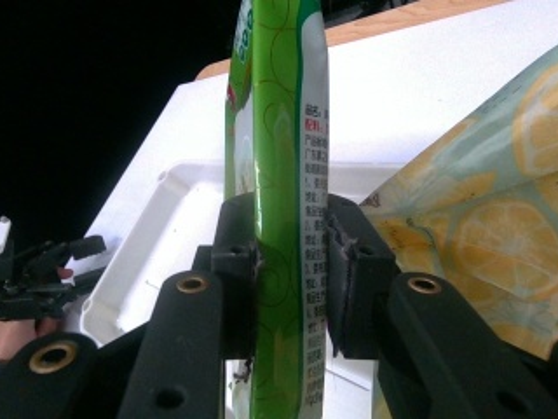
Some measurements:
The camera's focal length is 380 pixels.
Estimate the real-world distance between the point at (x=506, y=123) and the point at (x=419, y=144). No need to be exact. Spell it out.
one hundred eighty millimetres
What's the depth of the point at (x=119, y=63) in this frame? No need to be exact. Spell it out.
one thousand one hundred eighty-eight millimetres
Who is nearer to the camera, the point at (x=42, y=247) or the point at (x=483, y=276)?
the point at (x=483, y=276)
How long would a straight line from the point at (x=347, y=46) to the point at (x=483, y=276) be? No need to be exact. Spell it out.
three hundred thirty-five millimetres
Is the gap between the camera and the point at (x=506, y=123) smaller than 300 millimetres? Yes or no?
yes
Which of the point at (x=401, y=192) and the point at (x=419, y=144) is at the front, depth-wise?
the point at (x=401, y=192)
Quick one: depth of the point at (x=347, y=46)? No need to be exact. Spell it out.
four hundred thirty-five millimetres
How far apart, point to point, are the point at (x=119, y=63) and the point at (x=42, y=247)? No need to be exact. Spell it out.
nine hundred twenty-five millimetres
